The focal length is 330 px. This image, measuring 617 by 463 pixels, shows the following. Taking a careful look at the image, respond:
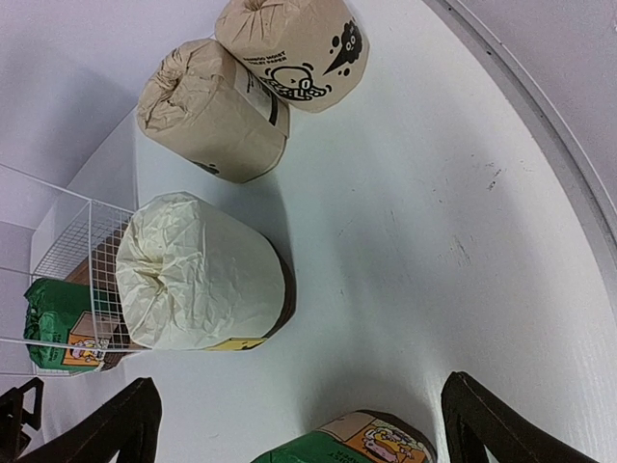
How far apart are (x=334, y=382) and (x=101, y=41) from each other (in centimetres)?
60.1

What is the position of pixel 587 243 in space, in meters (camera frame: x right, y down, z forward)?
(0.203, 0.008, 0.175)

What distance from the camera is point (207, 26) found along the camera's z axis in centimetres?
47.8

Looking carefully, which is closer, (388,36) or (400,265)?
(400,265)

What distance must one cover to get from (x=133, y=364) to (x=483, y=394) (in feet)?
1.457

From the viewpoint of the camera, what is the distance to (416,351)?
22.5 centimetres

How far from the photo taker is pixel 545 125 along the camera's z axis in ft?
0.713

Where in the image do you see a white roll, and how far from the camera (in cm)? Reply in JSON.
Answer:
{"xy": [198, 275], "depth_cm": 19.1}

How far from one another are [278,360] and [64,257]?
0.570m

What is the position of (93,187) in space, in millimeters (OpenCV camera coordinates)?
(-411, -88, 565)

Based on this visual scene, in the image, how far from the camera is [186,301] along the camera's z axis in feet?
0.607

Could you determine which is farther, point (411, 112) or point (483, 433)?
point (411, 112)

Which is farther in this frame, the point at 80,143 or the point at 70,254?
the point at 80,143

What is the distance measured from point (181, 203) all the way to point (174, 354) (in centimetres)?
22.5

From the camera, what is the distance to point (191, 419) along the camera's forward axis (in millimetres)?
320

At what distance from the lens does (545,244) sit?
19.2 centimetres

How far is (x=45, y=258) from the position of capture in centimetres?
65.7

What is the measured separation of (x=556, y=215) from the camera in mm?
191
